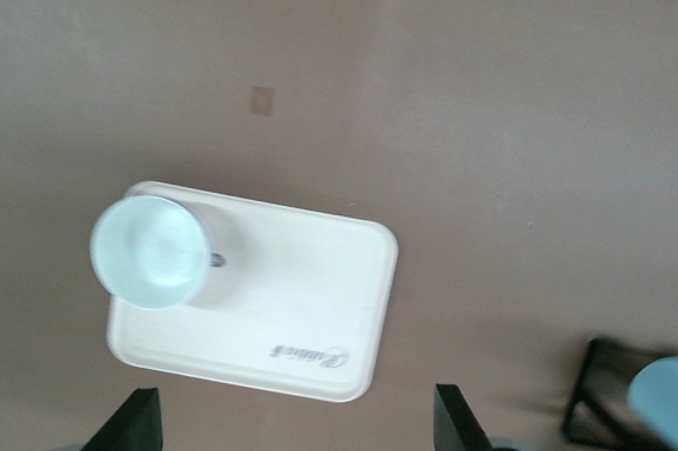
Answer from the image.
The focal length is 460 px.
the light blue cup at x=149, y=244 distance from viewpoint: 19.8 inches
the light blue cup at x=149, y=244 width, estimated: 4.8 inches
